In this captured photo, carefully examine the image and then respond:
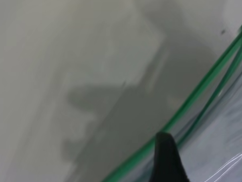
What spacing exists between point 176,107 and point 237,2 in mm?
158

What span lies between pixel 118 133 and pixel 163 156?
0.218m

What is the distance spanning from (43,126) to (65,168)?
6.0 centimetres

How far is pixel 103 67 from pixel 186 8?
5.23 inches

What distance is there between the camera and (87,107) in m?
0.316

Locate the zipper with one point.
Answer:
(190,101)

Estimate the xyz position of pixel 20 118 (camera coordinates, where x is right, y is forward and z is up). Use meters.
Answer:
(-0.127, 0.314, -0.035)

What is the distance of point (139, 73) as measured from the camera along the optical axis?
31.9cm

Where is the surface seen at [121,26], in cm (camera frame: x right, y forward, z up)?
(0.1, 31.9, 8.4)

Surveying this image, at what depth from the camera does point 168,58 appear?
1.048 ft

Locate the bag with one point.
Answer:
(227, 128)

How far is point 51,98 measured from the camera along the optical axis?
0.317 meters

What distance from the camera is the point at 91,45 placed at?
320 mm

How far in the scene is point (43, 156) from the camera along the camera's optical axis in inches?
12.32

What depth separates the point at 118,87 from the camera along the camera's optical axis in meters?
0.318

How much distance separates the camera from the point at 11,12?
318 millimetres
